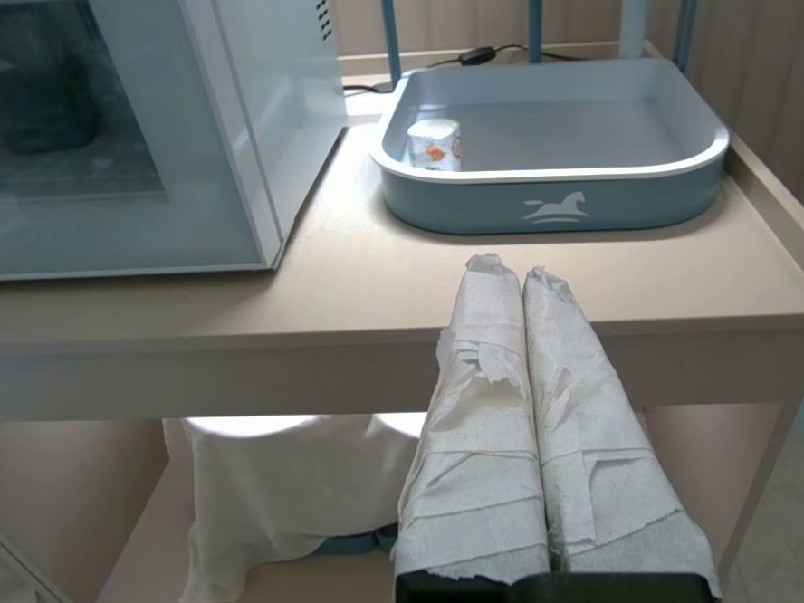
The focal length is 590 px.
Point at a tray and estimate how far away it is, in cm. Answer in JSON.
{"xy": [593, 134], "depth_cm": 71.4}
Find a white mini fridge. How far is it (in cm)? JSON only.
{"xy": [114, 128], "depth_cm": 42.5}
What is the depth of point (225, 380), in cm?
49.3
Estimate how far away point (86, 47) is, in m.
0.39
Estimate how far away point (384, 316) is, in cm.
46.2
